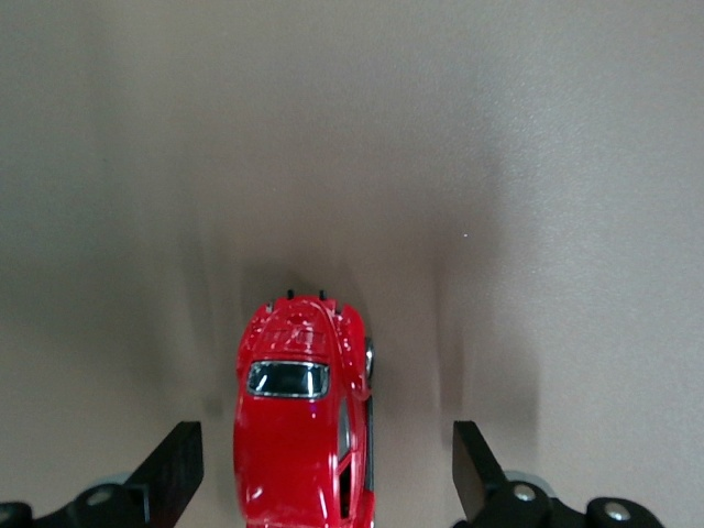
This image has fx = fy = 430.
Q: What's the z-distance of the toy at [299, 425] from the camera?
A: Roughly 4.9 in
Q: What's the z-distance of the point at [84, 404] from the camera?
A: Roughly 7.0 in
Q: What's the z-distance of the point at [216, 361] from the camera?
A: Roughly 6.5 in
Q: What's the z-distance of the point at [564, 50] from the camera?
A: Roughly 5.0 in
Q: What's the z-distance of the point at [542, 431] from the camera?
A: Roughly 5.8 in
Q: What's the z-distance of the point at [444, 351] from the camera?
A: Roughly 5.9 in
